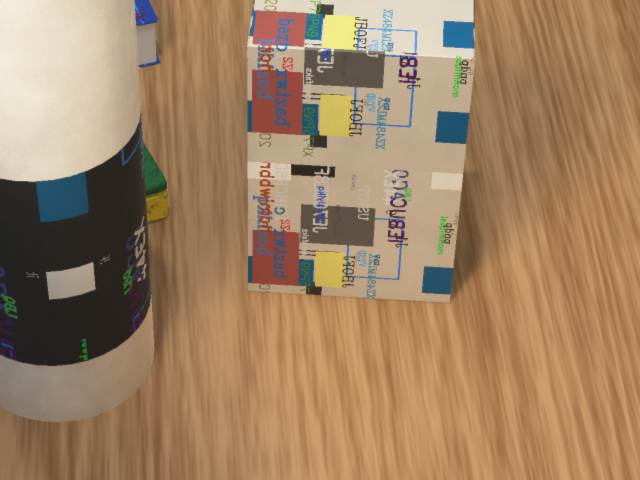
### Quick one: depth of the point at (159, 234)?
984 millimeters

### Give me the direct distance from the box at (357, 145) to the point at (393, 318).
106 millimeters

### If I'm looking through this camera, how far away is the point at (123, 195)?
817 millimeters

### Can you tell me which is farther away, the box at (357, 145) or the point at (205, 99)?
the point at (205, 99)

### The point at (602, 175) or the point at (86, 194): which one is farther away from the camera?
the point at (602, 175)

